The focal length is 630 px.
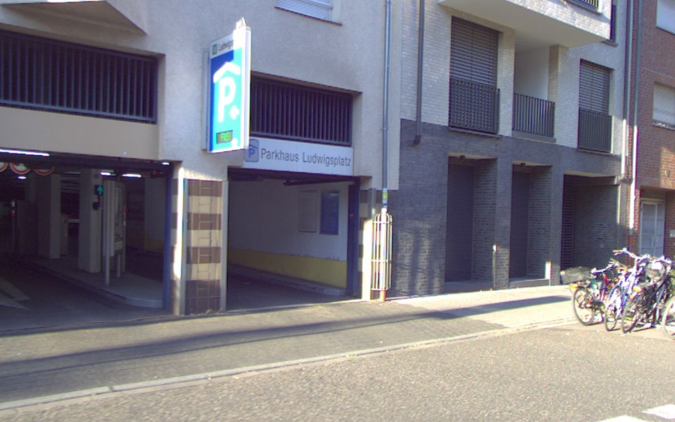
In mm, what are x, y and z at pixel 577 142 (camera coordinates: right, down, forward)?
(6001, -1646, 16621)

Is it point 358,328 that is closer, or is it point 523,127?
point 358,328

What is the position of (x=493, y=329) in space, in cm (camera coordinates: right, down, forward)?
(226, 167, 940)

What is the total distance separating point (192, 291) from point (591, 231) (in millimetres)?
13537

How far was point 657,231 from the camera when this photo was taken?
21.1 meters

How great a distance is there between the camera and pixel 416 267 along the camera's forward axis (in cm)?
1273

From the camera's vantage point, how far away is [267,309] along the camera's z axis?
9.96 m

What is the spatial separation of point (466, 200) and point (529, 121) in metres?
3.35

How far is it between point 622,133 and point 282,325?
13149 millimetres

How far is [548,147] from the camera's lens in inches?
620

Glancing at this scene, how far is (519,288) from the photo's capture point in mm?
14455

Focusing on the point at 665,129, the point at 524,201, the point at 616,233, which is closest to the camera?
the point at 524,201

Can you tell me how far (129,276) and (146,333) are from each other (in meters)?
4.93

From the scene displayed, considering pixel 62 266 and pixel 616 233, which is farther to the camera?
pixel 616 233

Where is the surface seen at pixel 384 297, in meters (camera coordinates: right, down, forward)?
(0.86, 1.56, 11.84)

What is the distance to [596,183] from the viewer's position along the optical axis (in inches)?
742

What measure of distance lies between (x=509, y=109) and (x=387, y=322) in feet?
23.4

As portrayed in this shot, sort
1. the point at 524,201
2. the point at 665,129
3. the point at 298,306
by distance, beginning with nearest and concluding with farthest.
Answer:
the point at 298,306
the point at 524,201
the point at 665,129

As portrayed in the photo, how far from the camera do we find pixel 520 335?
29.1 feet

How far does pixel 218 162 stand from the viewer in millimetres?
9673

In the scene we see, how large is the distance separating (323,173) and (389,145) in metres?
1.41

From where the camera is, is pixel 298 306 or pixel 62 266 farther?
pixel 62 266

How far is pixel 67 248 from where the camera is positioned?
1614 cm
